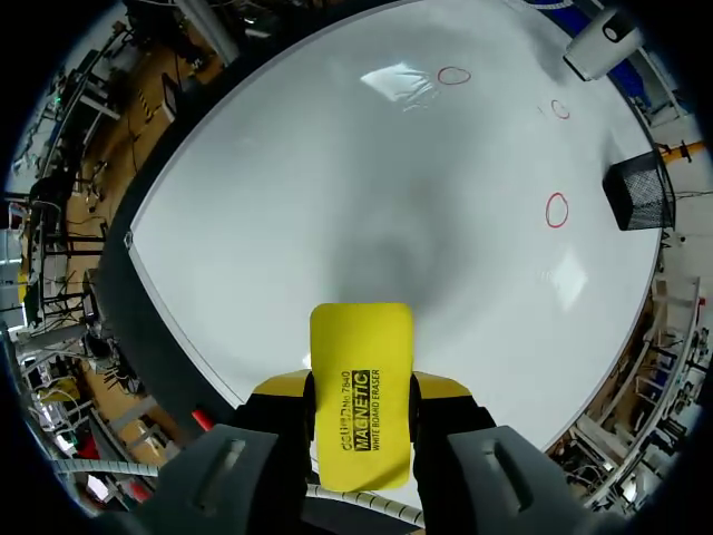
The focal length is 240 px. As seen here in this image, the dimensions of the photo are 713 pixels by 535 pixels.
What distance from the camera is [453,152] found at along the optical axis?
16.3 cm

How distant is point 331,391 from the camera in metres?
0.090

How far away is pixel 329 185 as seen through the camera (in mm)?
168

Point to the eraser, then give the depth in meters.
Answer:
(359,390), 0.091 meters

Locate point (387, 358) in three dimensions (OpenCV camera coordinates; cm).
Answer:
(1.1, 3.6, 9.5)

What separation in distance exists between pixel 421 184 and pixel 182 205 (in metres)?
0.220

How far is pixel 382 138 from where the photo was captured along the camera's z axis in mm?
164

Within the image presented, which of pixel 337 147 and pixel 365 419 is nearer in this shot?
pixel 365 419

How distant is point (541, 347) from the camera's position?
0.554 feet

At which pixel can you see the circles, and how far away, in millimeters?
[557,210], 161 millimeters

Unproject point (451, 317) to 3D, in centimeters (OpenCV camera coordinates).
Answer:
(6.9, 3.4, 17.0)

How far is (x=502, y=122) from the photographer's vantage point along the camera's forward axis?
0.520ft

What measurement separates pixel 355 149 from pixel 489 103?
14.5 cm

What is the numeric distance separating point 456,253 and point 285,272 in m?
0.130

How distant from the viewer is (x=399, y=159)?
0.165 metres

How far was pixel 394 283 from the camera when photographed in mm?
170

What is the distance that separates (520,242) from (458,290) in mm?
72

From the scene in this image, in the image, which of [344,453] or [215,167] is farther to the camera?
[215,167]
